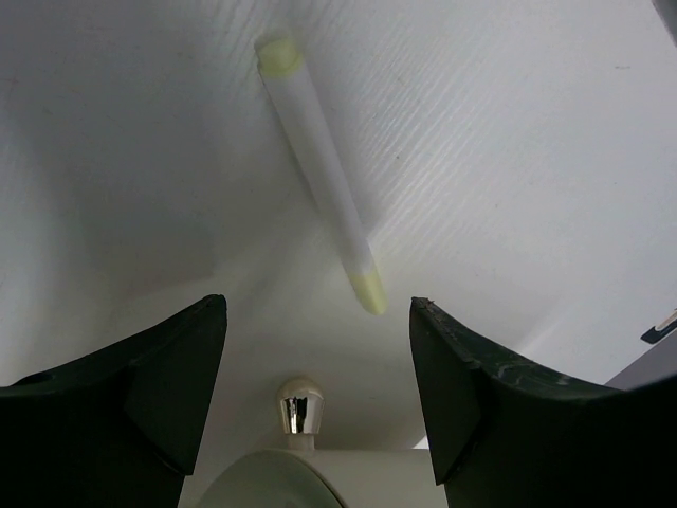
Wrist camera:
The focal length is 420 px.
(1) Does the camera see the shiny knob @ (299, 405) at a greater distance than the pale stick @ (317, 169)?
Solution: Yes.
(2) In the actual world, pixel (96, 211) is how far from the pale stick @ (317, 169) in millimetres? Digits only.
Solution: 74
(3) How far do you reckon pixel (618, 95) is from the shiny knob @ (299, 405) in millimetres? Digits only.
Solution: 201
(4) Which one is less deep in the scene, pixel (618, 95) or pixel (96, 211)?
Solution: pixel (96, 211)
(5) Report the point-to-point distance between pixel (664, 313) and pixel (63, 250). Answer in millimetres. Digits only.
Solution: 403
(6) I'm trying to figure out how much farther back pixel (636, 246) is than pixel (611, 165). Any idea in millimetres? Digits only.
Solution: 52
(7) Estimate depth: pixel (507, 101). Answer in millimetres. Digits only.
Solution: 156
